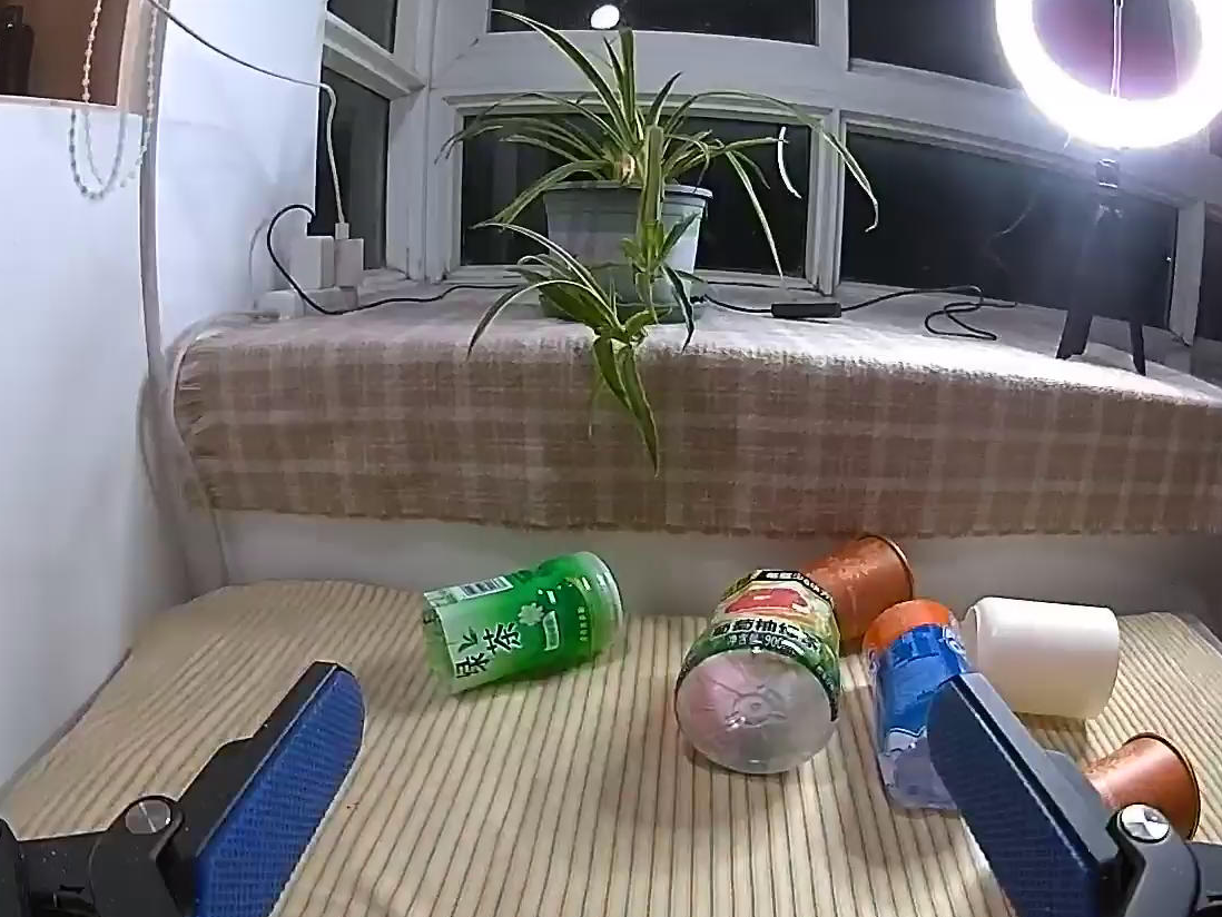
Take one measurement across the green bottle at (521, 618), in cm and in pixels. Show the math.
Physical size ≈ 6.5 cm
Edge pixels: (509, 573), (537, 674)
Size in pixels = √((537 − 509)² + (674 − 573)²) = 105 px
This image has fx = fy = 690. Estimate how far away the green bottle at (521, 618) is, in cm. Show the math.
Distance = focal length × physical size ÷ size in pixels = 690 × 6.5 ÷ 105 = 42.7 cm
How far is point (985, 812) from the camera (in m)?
0.08
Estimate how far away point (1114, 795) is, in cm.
23.2
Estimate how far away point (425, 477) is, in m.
0.48
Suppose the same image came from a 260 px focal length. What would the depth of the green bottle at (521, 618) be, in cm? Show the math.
Distance = focal length × physical size ÷ size in pixels = 260 × 6.5 ÷ 105 = 16.1 cm
